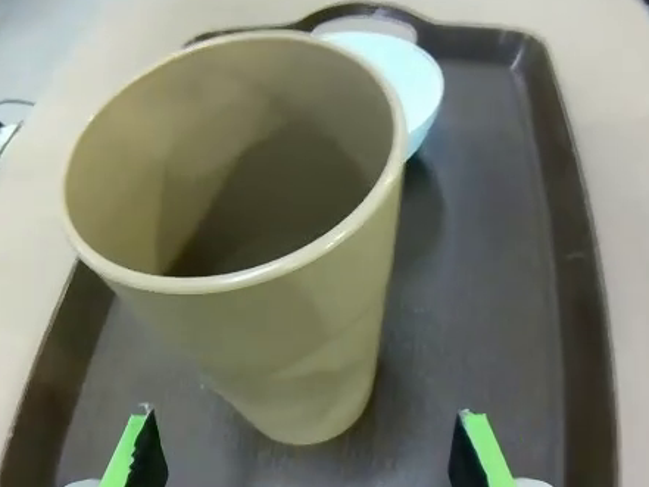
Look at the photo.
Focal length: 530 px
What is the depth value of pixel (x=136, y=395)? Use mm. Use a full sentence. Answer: Pixel (x=136, y=395) lies at roughly 259 millimetres from the camera.
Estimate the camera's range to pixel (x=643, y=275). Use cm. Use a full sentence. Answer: The z-distance from the camera to pixel (x=643, y=275) is 27 centimetres.
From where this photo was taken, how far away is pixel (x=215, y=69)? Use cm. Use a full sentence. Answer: The camera is separated from pixel (x=215, y=69) by 16 centimetres.
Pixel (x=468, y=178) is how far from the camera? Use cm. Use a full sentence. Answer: From the lens, pixel (x=468, y=178) is about 32 centimetres away.
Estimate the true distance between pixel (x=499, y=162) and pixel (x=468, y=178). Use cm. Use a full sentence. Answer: The Euclidean distance from pixel (x=499, y=162) to pixel (x=468, y=178) measures 3 centimetres.
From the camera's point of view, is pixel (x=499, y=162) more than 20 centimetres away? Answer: Yes
